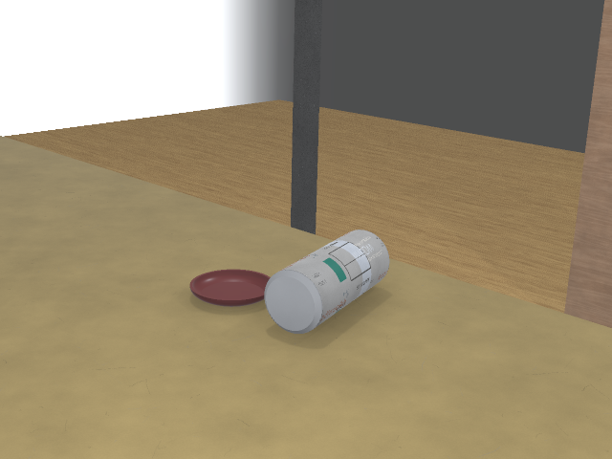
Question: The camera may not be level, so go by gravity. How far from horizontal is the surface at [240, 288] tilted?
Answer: 0°

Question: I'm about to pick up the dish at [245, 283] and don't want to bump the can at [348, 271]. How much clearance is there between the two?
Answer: 22 mm

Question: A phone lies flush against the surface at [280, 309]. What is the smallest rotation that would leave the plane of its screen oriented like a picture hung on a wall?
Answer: 0°

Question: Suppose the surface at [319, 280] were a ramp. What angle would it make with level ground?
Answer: 44°

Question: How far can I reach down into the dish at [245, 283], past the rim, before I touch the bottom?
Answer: 9 mm

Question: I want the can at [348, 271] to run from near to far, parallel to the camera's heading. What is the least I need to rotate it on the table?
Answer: 30°

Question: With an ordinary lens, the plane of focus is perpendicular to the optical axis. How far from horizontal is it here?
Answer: 72°

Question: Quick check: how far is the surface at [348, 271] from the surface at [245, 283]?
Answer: 117 mm

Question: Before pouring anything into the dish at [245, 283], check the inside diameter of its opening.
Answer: 70 mm

